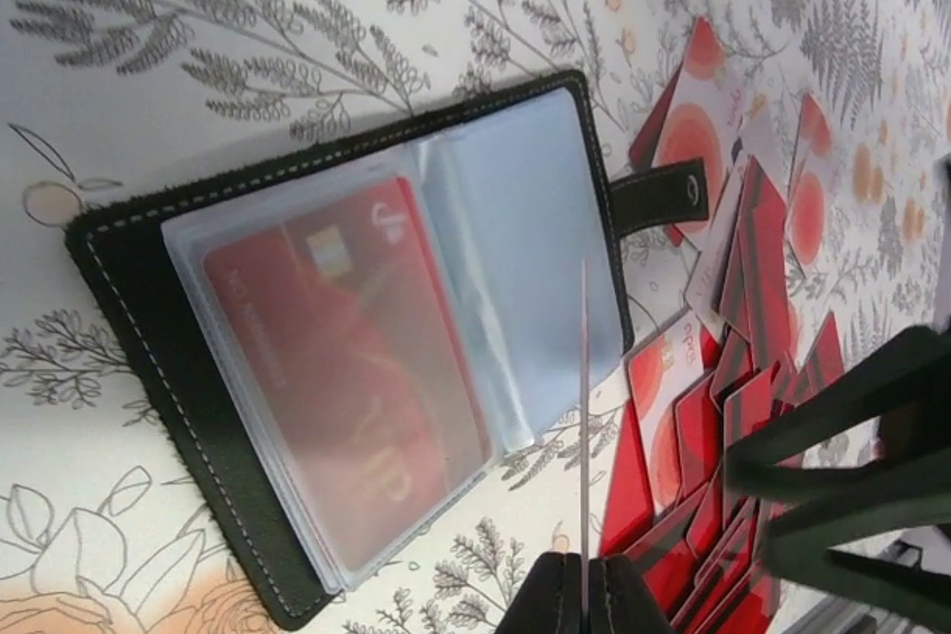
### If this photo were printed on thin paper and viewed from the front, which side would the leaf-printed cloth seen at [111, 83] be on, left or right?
left

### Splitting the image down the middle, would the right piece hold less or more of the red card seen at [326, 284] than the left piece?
less

